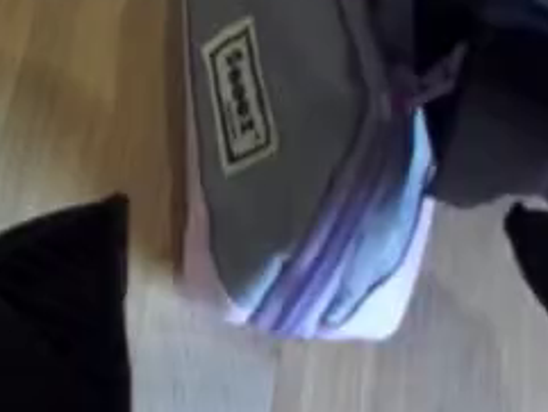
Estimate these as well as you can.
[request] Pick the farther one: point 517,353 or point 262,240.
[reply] Point 517,353.
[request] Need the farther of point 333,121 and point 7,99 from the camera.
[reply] Point 7,99.
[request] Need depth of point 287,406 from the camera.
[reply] 27.4 cm.
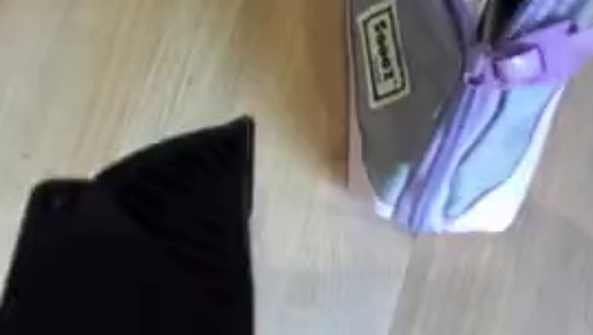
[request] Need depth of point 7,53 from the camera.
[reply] 38.0 cm.
